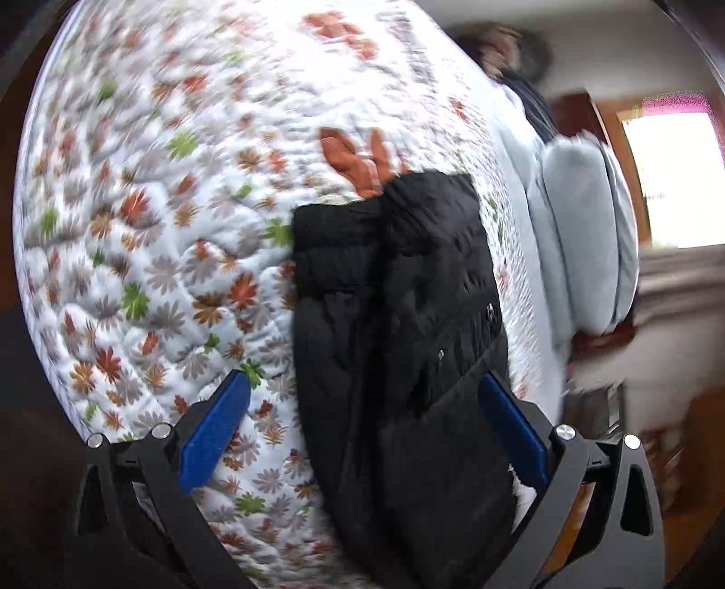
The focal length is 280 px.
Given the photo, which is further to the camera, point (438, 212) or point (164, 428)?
point (438, 212)

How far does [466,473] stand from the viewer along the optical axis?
18.9 centimetres

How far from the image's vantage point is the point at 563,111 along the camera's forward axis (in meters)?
1.177

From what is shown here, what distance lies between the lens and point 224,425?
8.0 centimetres

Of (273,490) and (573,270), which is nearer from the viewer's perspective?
(273,490)

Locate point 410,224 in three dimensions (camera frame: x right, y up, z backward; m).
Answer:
(0.021, 0.033, -0.122)

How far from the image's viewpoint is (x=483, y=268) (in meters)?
0.204

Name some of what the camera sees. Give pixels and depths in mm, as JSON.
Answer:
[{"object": "floral quilt", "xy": [150, 254], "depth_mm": 81}, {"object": "black pants", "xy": [399, 326], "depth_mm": 116}]

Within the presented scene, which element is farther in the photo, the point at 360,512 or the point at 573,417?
the point at 573,417

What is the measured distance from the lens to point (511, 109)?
2.496 ft

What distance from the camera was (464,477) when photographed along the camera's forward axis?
18.7 centimetres

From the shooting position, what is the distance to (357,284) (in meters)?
0.125

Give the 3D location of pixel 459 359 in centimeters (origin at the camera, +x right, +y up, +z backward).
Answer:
(6.3, -4.1, -17.1)

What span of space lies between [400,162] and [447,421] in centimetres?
20.3

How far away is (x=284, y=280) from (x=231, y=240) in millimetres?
31

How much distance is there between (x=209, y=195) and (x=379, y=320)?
9.2 cm

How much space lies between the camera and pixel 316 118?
0.462 feet

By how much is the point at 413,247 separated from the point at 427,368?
0.060 meters
